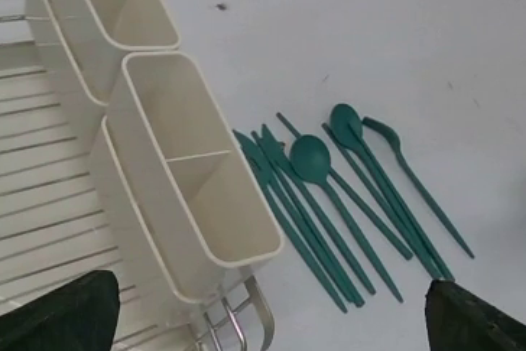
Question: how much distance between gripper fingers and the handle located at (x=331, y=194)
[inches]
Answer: 15

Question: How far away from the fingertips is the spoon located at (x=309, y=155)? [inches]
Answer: 15

